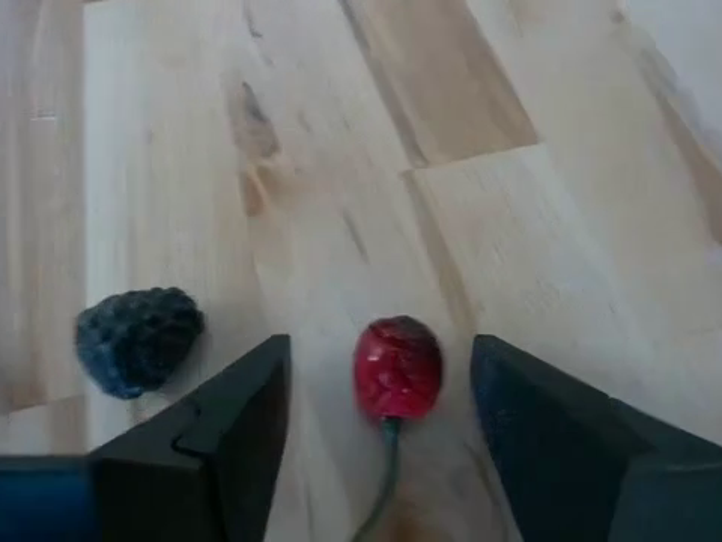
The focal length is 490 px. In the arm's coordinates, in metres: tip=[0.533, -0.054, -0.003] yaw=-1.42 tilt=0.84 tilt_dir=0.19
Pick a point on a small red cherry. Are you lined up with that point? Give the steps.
Small red cherry: at (397, 366)
Going straight down, the gripper lands at: (391, 360)
Offset right in the picture ≈ 0.001 m
Offset up in the picture ≈ -0.005 m
Picture right, in the arm's axes = (cos(yaw), sin(yaw)) = (cos(-1.42), sin(-1.42)) = (0.150, -0.989)
Picture up, in the arm's axes = (-sin(yaw), cos(yaw)) = (0.989, 0.150)
Move = offset right × picture right + offset up × picture up = 0.001 × (0.150, -0.989) + (-0.005) × (0.989, 0.150) = (-0.005, -0.002) m
Goal = tip + move = (0.533, -0.054) + (-0.005, -0.002) = (0.528, -0.056) m
Length of the move = √((-0.005)² + (-0.002)²) = 0.005 m
Lined up (within 0.02 m)? 0.005 < 0.02, so yes
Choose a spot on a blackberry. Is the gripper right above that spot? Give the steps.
Blackberry: at (139, 339)
Going straight down, the gripper lands at: (391, 360)
Offset right in the picture ≈ -0.052 m
Offset up in the picture ≈ 0.001 m
Picture right, in the arm's axes = (cos(yaw), sin(yaw)) = (cos(-1.42), sin(-1.42)) = (0.150, -0.989)
Picture up, in the arm's axes = (-sin(yaw), cos(yaw)) = (0.989, 0.150)
Move = offset right × picture right + offset up × picture up = -0.052 × (0.150, -0.989) + 0.001 × (0.989, 0.150) = (-0.007, 0.052) m
Goal = tip + move = (0.533, -0.054) + (-0.007, 0.052) = (0.526, -0.002) m
Length of the move = √((-0.007)² + 0.052²) = 0.052 m
Lined up (within 0.02 m)? 0.052 ≥ 0.02, so no
